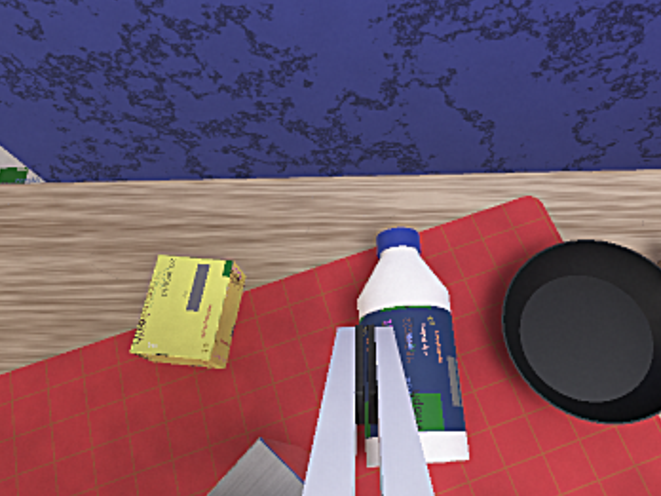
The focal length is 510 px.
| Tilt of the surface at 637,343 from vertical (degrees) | 90 |
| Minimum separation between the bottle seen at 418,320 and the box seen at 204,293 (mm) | 90 |
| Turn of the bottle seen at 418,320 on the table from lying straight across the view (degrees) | 88 |
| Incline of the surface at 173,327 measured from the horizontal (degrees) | 0 |
